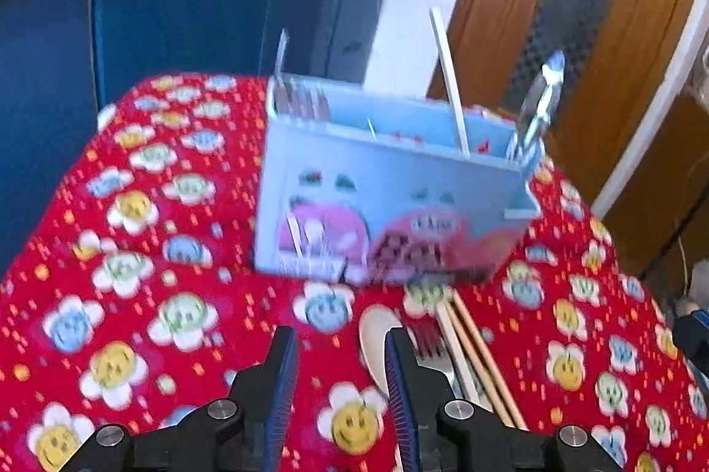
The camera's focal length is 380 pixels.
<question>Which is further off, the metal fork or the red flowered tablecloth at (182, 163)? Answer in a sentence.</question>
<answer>Comparing the red flowered tablecloth and the metal fork, the more distant object is the red flowered tablecloth.</answer>
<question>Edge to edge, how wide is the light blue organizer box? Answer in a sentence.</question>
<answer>Measured across, the light blue organizer box comes to 0.124 metres.</answer>
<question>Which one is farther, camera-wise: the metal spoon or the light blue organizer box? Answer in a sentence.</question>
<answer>Given the metal spoon and the light blue organizer box, the farther one from the lens is the metal spoon.</answer>
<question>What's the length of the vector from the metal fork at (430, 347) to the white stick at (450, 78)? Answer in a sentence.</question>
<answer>The segment joining the metal fork and the white stick has a length of 0.174 metres.</answer>
